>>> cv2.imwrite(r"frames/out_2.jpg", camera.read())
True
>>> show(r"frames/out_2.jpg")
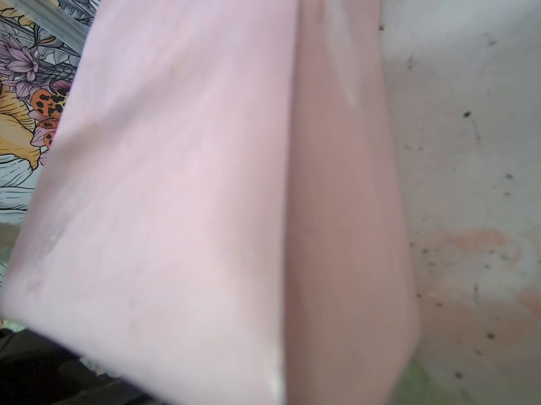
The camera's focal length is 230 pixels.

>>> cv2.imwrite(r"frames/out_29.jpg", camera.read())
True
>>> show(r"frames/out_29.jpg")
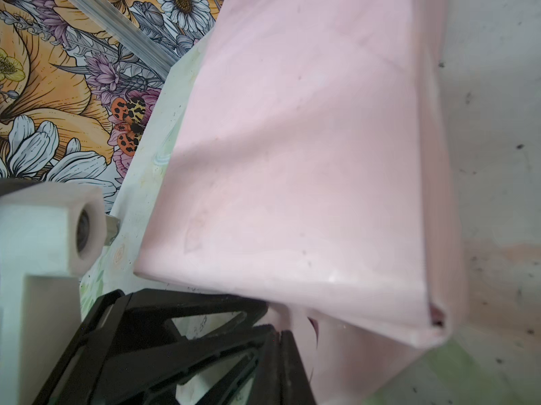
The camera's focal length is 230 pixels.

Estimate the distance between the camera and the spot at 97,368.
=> The image puts the spot at 97,368 at a depth of 98 millimetres.
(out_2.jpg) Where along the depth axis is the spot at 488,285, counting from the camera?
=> The depth of the spot at 488,285 is 66 millimetres.
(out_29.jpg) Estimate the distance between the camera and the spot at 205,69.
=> As far as I can tell, the spot at 205,69 is 163 millimetres from the camera.
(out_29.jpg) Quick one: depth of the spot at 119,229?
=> Seen from the camera, the spot at 119,229 lies at a depth of 446 millimetres.
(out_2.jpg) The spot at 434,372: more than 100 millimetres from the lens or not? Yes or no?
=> no
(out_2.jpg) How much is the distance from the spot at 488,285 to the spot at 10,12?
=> The vector from the spot at 488,285 to the spot at 10,12 has a length of 850 millimetres.
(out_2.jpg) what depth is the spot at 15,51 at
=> Measured from the camera, the spot at 15,51 is 515 millimetres away.
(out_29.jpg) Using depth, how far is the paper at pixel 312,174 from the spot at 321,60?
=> Measured point to point, the paper at pixel 312,174 and the spot at 321,60 are 45 millimetres apart.
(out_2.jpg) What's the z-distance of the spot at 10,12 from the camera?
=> The depth of the spot at 10,12 is 517 millimetres.
